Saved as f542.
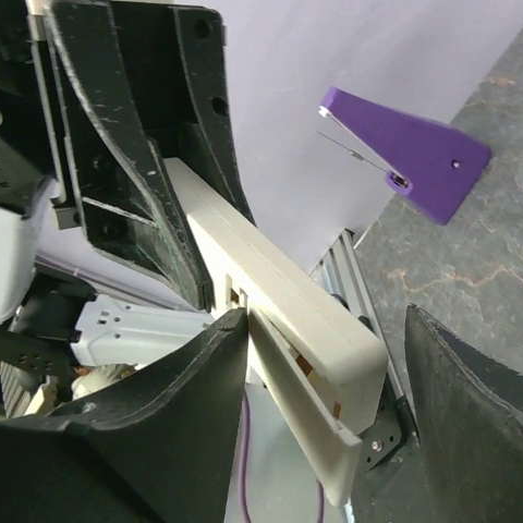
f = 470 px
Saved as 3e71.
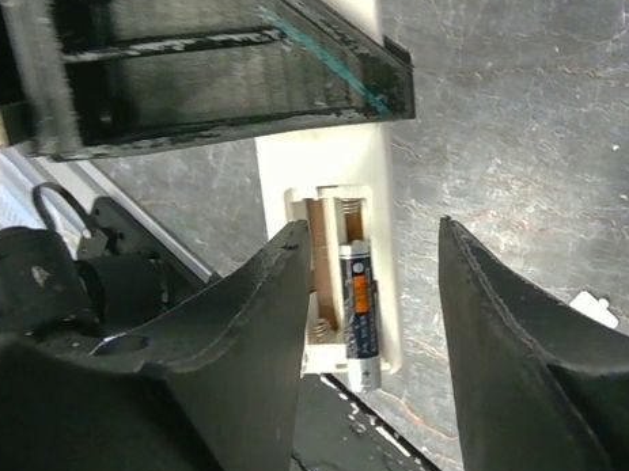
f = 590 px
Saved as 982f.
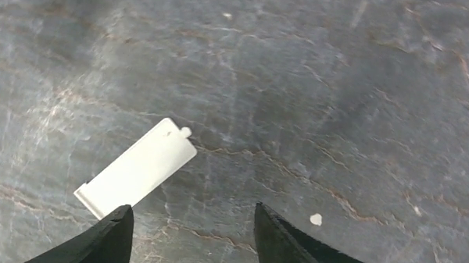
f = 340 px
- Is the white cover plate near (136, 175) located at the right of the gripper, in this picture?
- nope
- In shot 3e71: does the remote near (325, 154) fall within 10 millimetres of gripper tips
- nope
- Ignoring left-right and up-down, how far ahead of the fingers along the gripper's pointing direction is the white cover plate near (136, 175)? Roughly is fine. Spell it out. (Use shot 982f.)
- twenty-seven millimetres
